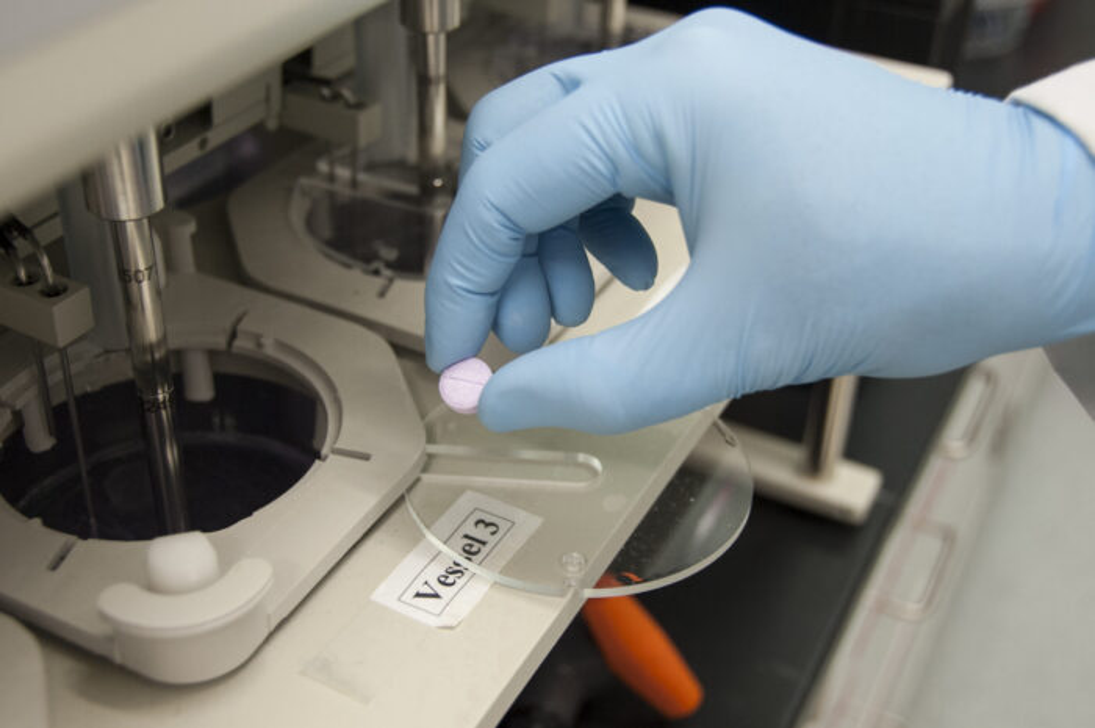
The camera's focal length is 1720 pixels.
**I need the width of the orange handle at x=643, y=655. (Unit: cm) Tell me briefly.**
For the orange handle at x=643, y=655, the width is 2.7 centimetres.

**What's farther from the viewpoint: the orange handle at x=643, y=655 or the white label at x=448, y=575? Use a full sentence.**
Between the orange handle at x=643, y=655 and the white label at x=448, y=575, the object deeper in the scene is the orange handle.

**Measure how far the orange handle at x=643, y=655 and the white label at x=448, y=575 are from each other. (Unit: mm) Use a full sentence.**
The distance of the orange handle at x=643, y=655 from the white label at x=448, y=575 is about 257 millimetres.

